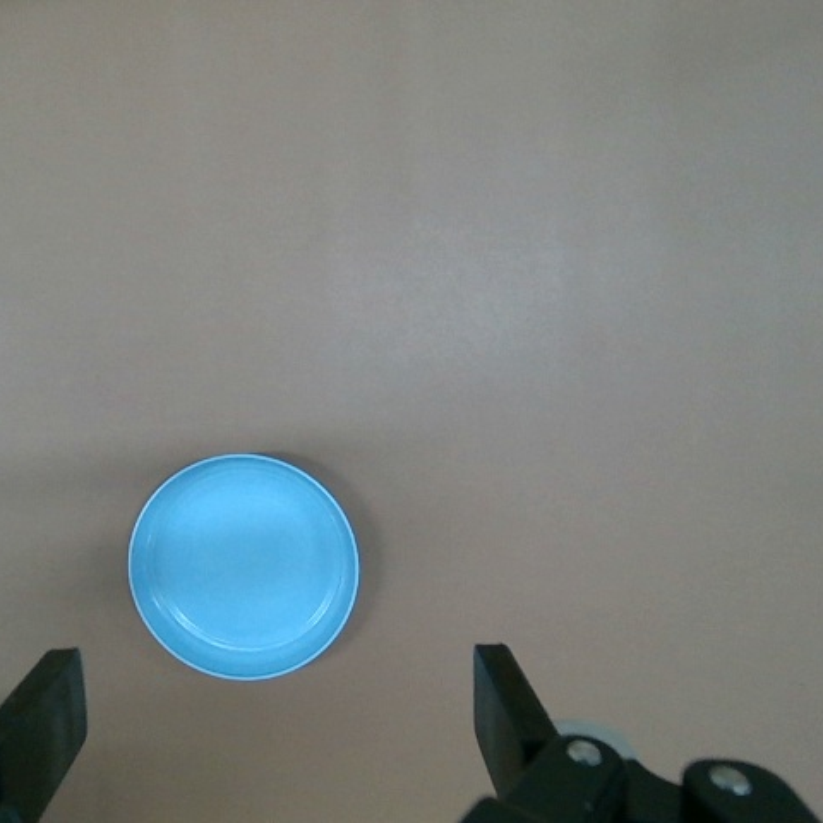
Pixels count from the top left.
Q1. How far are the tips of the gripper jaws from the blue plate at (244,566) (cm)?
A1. 43.1cm

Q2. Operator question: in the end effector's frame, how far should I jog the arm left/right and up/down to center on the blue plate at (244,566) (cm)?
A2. left 5.6cm and down 12.2cm

